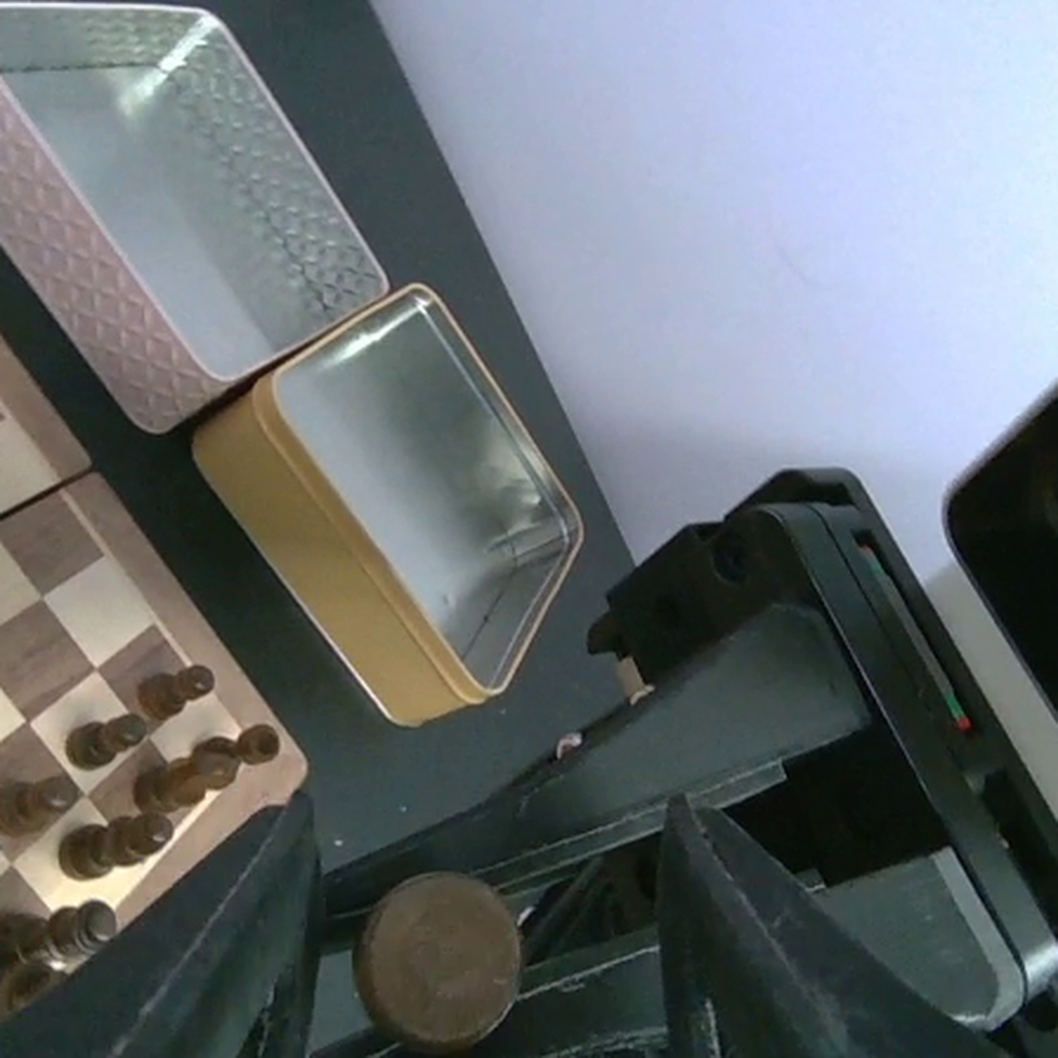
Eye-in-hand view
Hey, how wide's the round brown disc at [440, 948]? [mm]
Approximately 16 mm
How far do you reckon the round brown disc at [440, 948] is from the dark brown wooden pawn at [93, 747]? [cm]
Approximately 24.1 cm
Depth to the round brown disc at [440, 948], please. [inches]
Approximately 3.4 in
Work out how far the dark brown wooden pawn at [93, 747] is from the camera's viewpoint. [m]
Approximately 0.294 m
